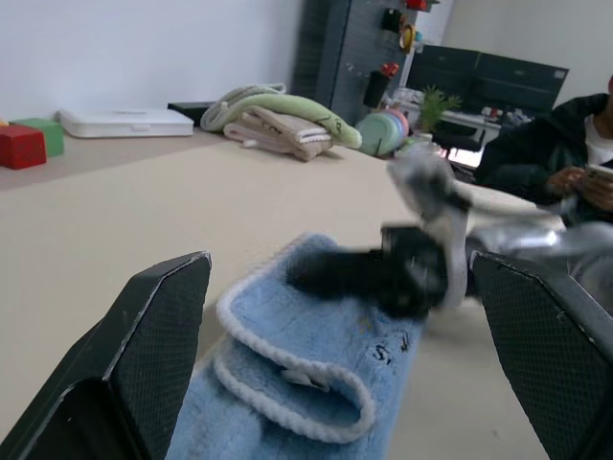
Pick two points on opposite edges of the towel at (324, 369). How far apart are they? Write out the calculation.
True size ~ 10.6 cm
Edge pixels: (223, 341), (404, 392)
Size in pixels = sqrt((404 - 223)**2 + (392 - 341)**2) = 188 px
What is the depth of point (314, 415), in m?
0.179
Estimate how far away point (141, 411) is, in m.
0.063
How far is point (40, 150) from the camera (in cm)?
44.4
